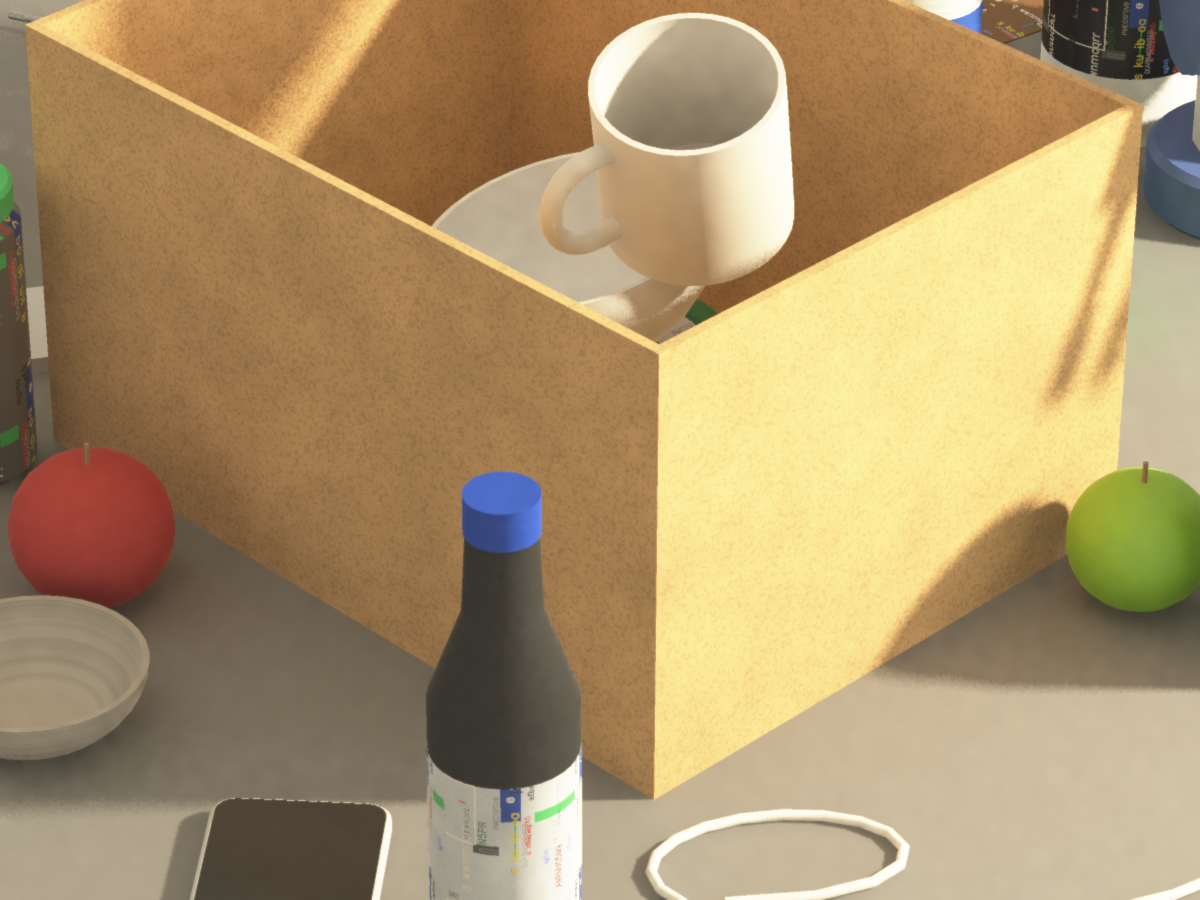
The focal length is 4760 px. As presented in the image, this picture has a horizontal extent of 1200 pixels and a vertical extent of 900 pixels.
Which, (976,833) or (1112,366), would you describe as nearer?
(976,833)

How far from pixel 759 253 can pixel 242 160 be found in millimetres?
231

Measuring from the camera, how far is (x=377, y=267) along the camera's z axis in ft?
6.60

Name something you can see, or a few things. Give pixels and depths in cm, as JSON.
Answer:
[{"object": "mug", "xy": [684, 192], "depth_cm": 205.0}]

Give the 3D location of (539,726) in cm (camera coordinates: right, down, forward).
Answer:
(-2.3, 10.5, 181.6)

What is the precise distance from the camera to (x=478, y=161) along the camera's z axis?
238.7 cm

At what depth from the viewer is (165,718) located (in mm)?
2062

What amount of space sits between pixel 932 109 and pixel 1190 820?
0.36 metres

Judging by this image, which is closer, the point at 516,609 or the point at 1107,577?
the point at 516,609

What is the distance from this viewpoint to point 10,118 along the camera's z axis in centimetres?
252.3

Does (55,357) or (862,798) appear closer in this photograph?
(862,798)

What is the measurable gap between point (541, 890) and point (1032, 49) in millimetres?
842

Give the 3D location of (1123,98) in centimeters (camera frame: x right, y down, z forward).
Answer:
(22.9, -15.4, 208.0)

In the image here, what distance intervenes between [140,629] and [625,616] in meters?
0.26

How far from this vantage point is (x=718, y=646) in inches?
78.88

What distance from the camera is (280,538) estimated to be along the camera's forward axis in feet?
7.04

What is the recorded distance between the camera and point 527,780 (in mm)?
1825

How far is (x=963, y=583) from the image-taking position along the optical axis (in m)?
2.12
